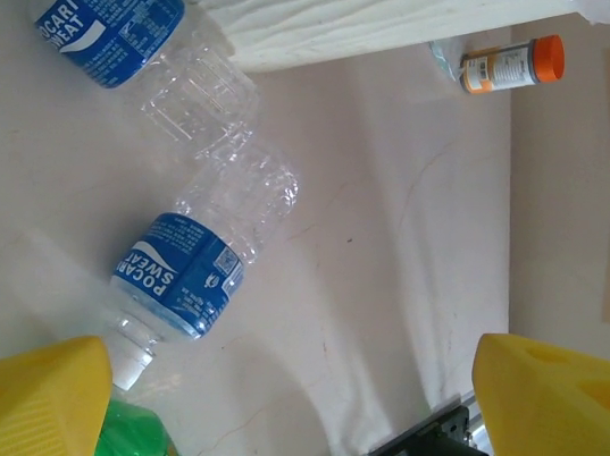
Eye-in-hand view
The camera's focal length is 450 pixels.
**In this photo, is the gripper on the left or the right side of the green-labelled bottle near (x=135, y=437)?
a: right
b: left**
a: right

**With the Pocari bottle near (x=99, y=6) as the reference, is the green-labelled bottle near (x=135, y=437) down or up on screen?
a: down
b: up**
a: down

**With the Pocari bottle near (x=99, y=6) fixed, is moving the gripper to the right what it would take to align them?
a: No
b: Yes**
a: No

